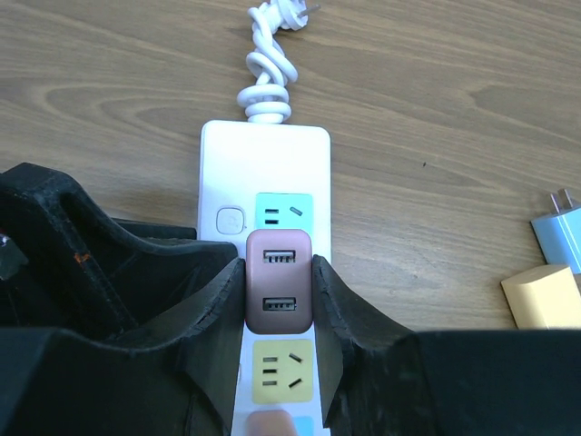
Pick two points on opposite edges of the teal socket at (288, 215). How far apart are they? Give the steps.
Physical size ≈ 3.3 cm
Edge pixels: (256, 214), (312, 216)
Size in pixels = √((312 - 256)² + (216 - 214)²) = 56 px
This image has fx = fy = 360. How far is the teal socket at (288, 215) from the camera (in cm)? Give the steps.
Distance = focal length · physical size / size in pixels = 360 · 3.3 / 56 = 21.2 cm
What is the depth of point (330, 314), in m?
0.086
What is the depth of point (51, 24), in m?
0.233
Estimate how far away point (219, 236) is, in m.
0.203
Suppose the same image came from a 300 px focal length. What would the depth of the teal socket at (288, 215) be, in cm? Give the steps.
Distance = focal length · physical size / size in pixels = 300 · 3.3 / 56 = 17.7 cm
